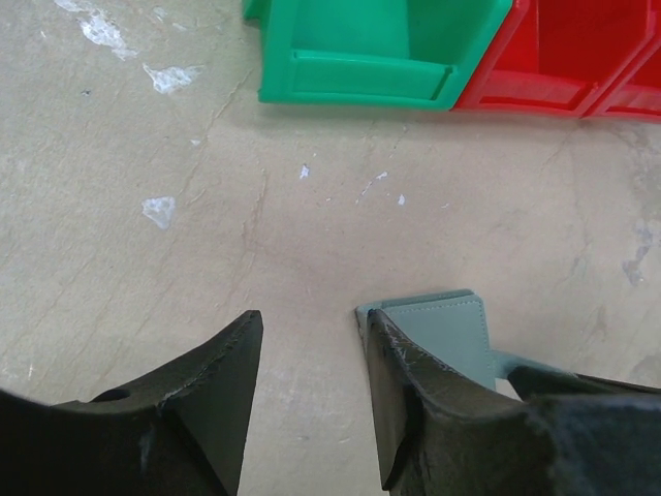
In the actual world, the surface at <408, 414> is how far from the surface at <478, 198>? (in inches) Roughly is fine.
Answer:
10 inches
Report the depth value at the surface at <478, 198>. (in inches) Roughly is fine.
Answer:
12 inches
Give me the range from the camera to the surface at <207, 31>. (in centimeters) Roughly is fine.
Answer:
22 centimeters
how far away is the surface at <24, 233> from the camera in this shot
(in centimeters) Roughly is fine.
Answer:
19 centimeters
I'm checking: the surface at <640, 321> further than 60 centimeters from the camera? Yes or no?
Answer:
no
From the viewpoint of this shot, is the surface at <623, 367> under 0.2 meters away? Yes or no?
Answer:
no
